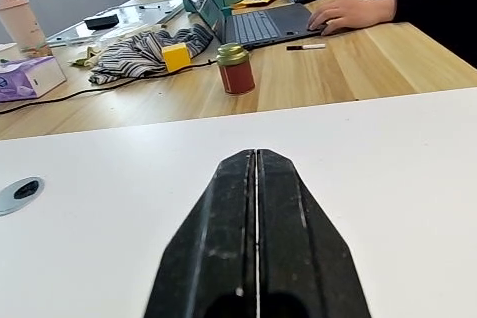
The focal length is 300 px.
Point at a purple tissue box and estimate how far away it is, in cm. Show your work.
Pixel: (26, 79)
Edges: (14, 63), (19, 99)
Apparent size = √((19 - 14)² + (99 - 63)²) = 36 px
Real size ≈ 7.3 cm
Depth = focal length × real size / apparent size = 300 × 7.3 / 36 = 60.8 cm
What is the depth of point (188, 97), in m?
0.529
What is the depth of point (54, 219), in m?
0.300
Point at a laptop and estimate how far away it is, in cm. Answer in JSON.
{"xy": [255, 29], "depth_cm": 78.4}
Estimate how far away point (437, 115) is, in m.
0.345
